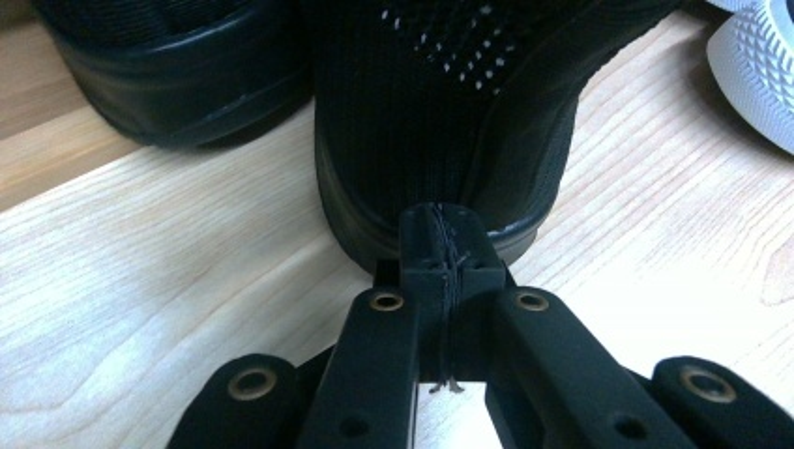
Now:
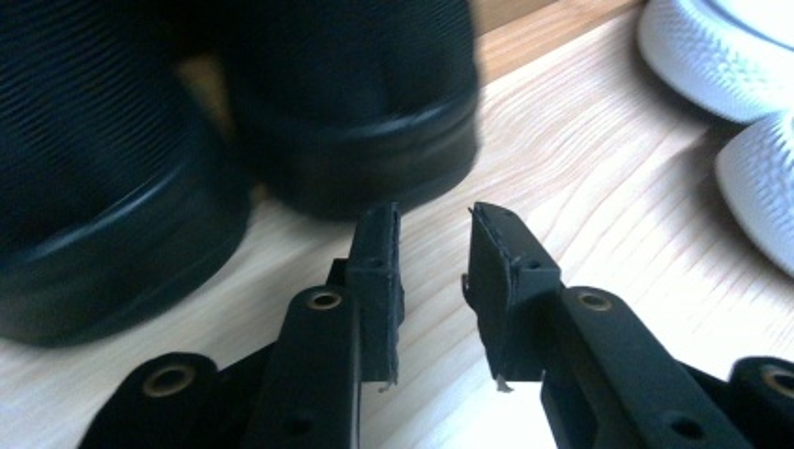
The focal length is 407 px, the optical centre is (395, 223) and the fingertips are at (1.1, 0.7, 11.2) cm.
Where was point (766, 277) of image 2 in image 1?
[743, 143]
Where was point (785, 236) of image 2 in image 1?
[767, 103]
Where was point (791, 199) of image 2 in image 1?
[766, 67]
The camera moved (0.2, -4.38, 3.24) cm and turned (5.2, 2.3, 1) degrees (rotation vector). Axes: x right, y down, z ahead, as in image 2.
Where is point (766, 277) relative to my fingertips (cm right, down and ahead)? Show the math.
In image 1: (743, 143)
Lens distortion: small
Without the rotation = (743, 143) rotated by (-5.2, -2.3, -1) degrees = (710, 177)
Parallax in y = 177 − 277 = -100 px
Pixels from centre = 177 − 223 = -46 px
Depth = (focal length × move down − pixels from centre × move ahead) / parallax = (407 × (-4.38) − (-46) × 3.24) / (-100) = (-1782.66 − (-149.04)) / (-100) = -1633.62 / (-100) = 16.3 cm
Right of the camera ≈ 15.1 cm
Down from the camera ≈ 2.2 cm
Offset = (right, down, depth) − fingertips = (15.1, 2.2, 16.3) − (1.1, 0.7, 11.2) = (14.0, 1.5, 5.1) cm
Between the fingers? no
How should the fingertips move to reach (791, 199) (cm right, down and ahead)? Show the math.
In image 1: (766, 67)
Lens distortion: small
Without the rotation = (766, 67) rotated by (-5.2, -2.3, -1) degrees = (725, 107)
Parallax in y = 107 − 199 = -92 px
Pixels from centre = 107 − 223 = -116 px
Depth = (focal length × move down − pixels from centre × move ahead) / parallax = (407 × (-4.38) − (-116) × 3.24) / (-92) = (-1782.66 − (-375.84)) / (-92) = -1406.82 / (-92) = 15.3 cm
Right of the camera = (x − centre x) × depth / focal length = (791 − 395) × 15.3 / 407 = 14.9 cm
Down from the camera = (y − centre y) × depth / focal length = (199 − 223) × 15.3 / 407 = -0.9 cm
Offset = (right, down, depth) − fingertips = (14.9, -0.9, 15.3) − (1.1, 0.7, 11.2) = (13.8, -1.6, 4.1) cm
Between the fingers? no
